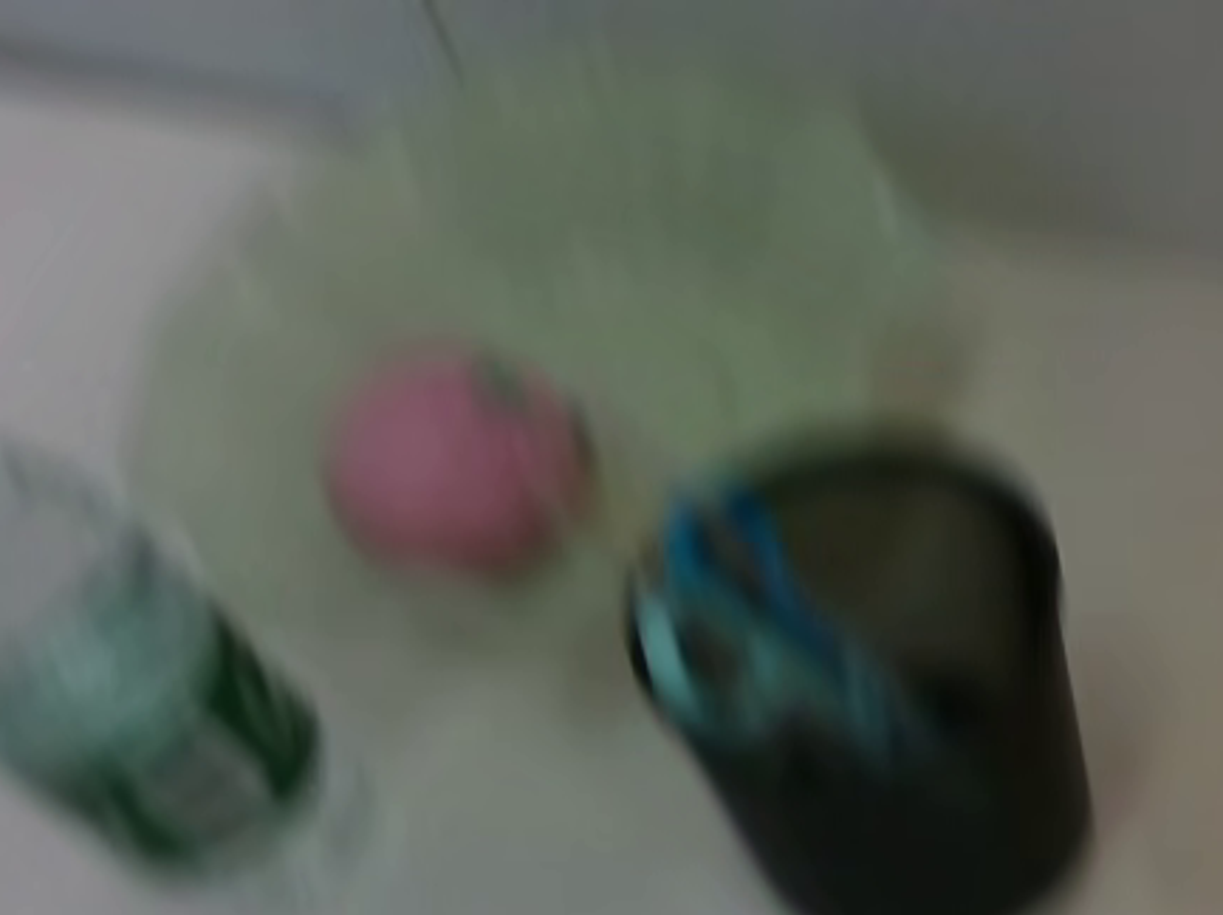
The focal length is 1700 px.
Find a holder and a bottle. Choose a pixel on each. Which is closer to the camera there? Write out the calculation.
Holder: pixel (877, 693), depth ≈ 30.4 cm
Bottle: pixel (128, 710), depth ≈ 34.5 cm
Depths: 30.4 < 34.5
Closer to the camera: holder
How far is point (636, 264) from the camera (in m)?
0.51
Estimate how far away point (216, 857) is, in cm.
38.8
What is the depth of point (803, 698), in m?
0.30
